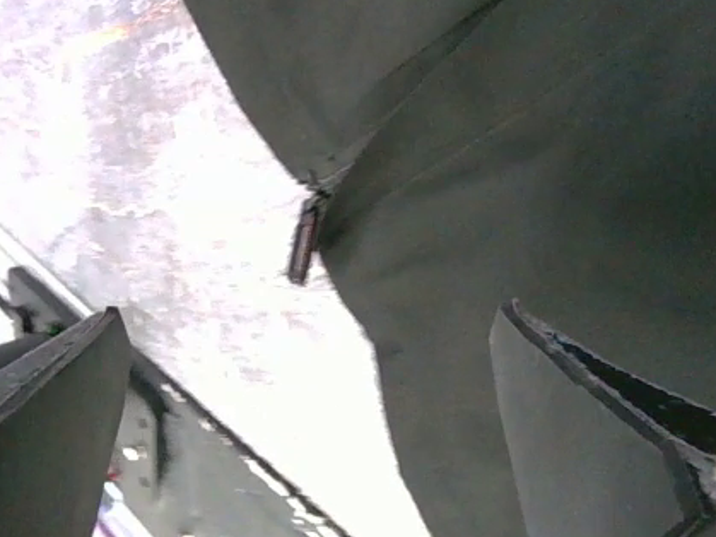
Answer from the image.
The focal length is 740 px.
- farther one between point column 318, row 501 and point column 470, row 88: point column 318, row 501
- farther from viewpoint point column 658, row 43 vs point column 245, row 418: point column 245, row 418
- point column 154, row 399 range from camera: 38.9 cm
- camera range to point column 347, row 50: 20.8 cm
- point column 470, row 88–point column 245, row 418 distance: 19.9 cm
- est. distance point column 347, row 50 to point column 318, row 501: 18.5 cm
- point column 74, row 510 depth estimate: 11.5 cm
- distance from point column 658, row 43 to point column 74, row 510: 14.2 cm
